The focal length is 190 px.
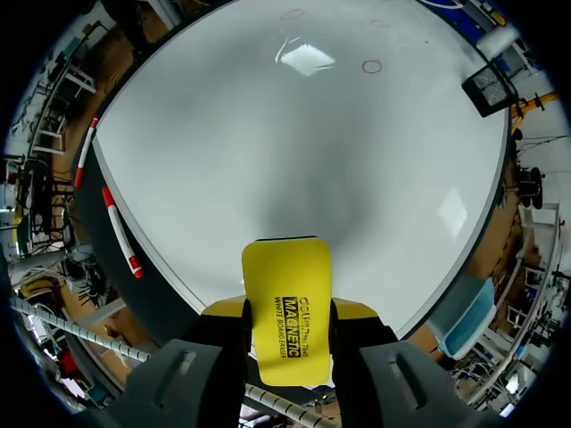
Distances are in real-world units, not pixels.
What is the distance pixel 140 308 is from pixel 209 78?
1.067ft

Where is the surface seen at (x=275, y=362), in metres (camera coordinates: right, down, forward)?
(-0.009, 0.084, 0.086)

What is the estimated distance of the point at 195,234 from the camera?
0.570ft

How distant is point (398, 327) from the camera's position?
0.17 metres

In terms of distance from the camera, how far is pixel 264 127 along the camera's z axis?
0.17 metres

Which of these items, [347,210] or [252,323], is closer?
[252,323]

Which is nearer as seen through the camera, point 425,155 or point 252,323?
point 252,323

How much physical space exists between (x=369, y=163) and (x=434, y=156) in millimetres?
93

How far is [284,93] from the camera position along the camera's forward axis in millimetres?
167

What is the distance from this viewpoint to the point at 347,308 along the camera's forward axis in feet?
0.28

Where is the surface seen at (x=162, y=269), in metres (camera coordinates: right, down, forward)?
(-0.148, 0.060, 0.176)

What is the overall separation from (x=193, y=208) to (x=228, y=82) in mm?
149

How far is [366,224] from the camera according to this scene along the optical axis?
170 mm

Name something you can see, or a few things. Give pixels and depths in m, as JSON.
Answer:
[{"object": "eraser", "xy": [288, 308], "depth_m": 0.089}]

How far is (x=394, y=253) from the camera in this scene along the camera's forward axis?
171 mm

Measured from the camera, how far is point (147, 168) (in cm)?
17.2

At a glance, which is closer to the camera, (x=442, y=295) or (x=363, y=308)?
(x=363, y=308)

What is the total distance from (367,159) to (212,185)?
0.15 m
